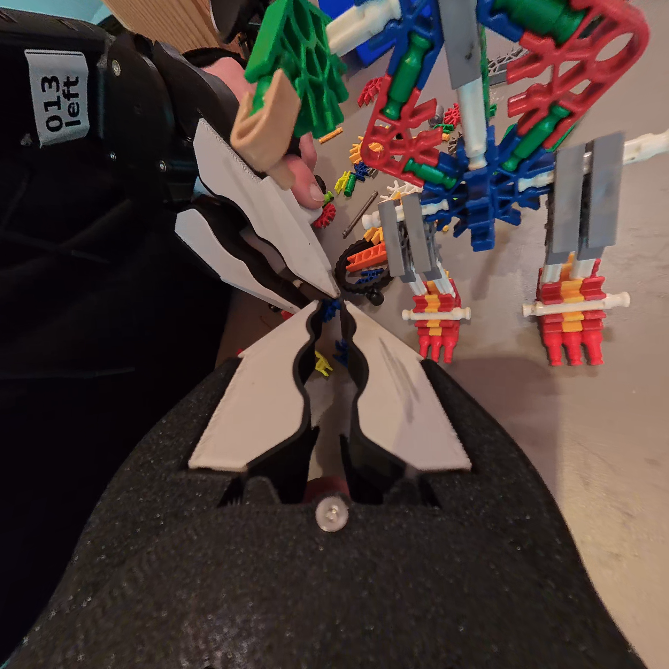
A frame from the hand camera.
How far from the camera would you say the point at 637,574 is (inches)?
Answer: 3.6 inches
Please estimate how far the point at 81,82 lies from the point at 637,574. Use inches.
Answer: 11.9 inches
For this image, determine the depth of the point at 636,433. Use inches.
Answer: 4.0 inches
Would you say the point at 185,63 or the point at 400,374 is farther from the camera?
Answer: The point at 185,63
